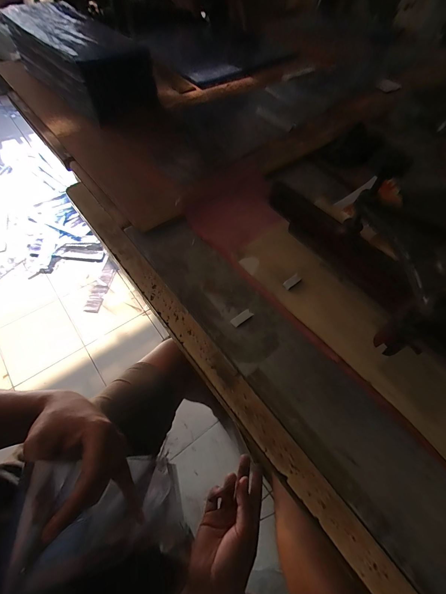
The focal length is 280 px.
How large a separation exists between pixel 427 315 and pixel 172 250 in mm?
334

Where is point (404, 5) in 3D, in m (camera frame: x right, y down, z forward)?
(0.806, -1.292, 1.235)

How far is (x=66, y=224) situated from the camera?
5.382 feet

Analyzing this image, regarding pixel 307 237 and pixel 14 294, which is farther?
pixel 14 294

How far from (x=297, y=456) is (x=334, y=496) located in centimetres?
4.8

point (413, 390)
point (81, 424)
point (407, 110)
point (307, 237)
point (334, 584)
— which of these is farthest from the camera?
point (407, 110)

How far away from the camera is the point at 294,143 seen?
57.9 cm

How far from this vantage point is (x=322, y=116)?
2.175 feet

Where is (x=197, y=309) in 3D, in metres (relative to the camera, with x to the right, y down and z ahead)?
(-0.035, 0.017, 0.392)

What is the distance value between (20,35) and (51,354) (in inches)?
44.99

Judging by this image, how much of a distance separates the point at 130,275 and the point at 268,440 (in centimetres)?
29.0

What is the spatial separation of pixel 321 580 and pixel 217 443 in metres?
0.659

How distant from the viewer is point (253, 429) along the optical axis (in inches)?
12.61

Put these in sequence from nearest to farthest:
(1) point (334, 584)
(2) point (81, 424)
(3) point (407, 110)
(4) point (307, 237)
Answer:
1. (2) point (81, 424)
2. (4) point (307, 237)
3. (1) point (334, 584)
4. (3) point (407, 110)

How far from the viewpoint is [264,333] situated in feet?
1.242

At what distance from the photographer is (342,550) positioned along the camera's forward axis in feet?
0.895

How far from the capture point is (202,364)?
1.166 feet

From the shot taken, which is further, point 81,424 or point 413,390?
point 413,390

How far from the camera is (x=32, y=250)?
60.69 inches

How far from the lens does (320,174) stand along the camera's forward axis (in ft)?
1.867

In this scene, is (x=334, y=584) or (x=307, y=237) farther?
(x=334, y=584)

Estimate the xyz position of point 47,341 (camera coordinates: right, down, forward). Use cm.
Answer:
(-82.5, 20.8, 133.0)

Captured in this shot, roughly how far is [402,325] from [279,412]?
0.523ft
